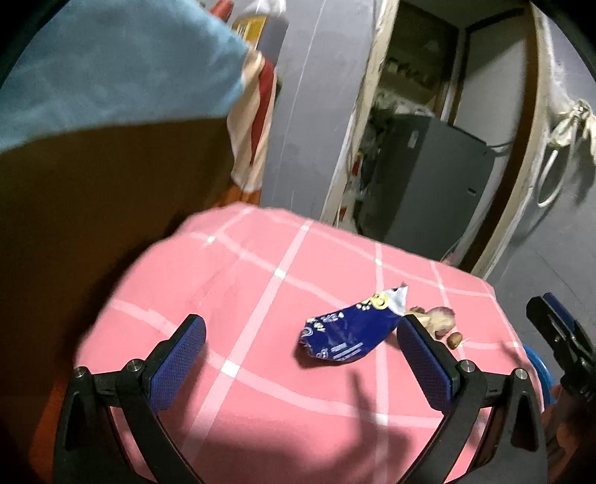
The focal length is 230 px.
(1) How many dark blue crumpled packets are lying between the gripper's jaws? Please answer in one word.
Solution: One
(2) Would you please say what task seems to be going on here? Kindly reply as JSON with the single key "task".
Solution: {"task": "picking up a crumpled wrapper from a cloth-covered surface"}
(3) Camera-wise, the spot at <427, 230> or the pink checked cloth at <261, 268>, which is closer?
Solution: pink checked cloth at <261, 268>
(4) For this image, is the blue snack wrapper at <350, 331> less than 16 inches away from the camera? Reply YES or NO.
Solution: YES
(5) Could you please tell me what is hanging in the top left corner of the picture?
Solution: A light blue cloth
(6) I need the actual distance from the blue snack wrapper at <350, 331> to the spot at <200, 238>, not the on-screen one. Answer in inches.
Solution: 6.0
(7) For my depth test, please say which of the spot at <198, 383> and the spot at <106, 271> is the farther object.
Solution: spot at <106, 271>
